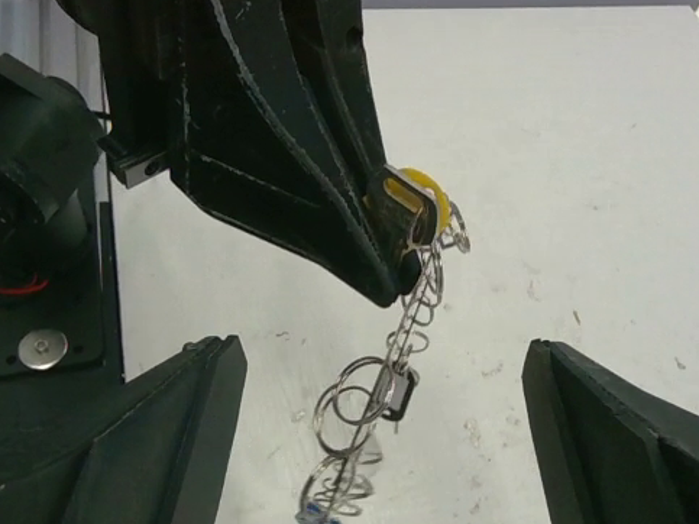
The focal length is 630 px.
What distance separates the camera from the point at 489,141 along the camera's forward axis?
1.966 feet

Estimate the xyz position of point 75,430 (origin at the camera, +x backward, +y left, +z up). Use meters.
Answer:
(-0.092, 0.039, -0.024)

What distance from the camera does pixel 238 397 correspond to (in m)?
0.155

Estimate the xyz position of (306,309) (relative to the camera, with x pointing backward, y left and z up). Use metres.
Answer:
(-0.475, 0.032, -0.035)

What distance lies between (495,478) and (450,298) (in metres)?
0.142

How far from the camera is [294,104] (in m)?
0.176

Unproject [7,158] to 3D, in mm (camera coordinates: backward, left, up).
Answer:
(-345, 180, 55)

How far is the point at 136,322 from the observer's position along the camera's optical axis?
45.2cm

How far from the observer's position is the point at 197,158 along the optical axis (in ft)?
0.662

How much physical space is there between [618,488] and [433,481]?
1.132 feet

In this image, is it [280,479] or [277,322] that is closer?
[280,479]

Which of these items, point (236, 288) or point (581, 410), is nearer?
point (581, 410)

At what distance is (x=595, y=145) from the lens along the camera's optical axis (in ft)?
2.027

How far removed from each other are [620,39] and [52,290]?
656mm

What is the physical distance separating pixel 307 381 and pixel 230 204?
10.06 inches

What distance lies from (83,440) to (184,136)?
12.5cm

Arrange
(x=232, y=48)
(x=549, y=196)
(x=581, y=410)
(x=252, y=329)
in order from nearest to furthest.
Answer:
1. (x=581, y=410)
2. (x=232, y=48)
3. (x=252, y=329)
4. (x=549, y=196)

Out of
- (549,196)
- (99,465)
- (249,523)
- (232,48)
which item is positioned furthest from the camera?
(549,196)

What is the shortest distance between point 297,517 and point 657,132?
530 mm

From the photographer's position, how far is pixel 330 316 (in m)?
0.475

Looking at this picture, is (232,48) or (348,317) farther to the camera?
(348,317)

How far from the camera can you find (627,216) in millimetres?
574

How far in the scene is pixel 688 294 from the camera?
0.535m
